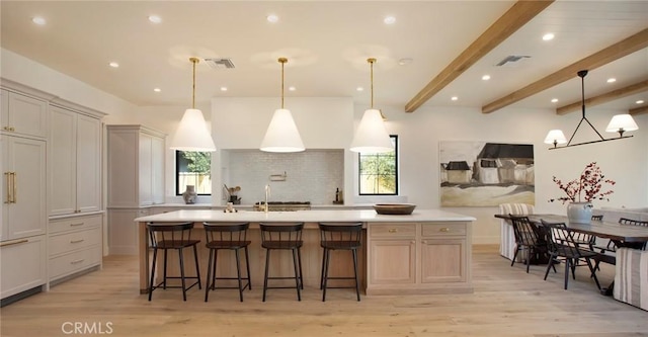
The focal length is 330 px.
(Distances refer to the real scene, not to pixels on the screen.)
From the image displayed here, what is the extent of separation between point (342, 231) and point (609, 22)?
338 cm

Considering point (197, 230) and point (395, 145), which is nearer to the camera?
point (197, 230)

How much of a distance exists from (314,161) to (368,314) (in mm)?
3894

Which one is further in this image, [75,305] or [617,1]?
[75,305]

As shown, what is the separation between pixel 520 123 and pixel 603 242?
297 centimetres

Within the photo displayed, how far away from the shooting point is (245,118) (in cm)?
630

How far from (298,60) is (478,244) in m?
5.24

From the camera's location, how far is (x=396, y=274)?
376 cm

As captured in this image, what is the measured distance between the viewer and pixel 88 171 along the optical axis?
15.6ft

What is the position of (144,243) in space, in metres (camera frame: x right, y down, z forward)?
(-2.09, 0.87, 3.90)

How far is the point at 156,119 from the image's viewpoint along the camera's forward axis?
683 centimetres

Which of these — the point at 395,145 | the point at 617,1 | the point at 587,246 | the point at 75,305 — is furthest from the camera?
the point at 395,145

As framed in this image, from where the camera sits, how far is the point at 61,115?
429 centimetres

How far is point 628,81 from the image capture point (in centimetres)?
536

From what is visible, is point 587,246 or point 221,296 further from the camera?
point 587,246

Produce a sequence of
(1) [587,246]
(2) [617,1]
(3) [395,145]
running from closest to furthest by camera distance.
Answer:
(2) [617,1] → (1) [587,246] → (3) [395,145]

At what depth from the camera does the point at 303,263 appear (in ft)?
13.1

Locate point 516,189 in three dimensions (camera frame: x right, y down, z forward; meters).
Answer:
(4.10, 0.45, 7.12)

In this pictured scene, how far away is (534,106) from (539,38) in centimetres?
403

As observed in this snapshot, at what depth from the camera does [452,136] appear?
7.13 m

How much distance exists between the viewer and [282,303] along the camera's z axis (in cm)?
353

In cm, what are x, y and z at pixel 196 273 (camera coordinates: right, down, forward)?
(-153, 127, 404)

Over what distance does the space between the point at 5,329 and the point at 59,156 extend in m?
2.12
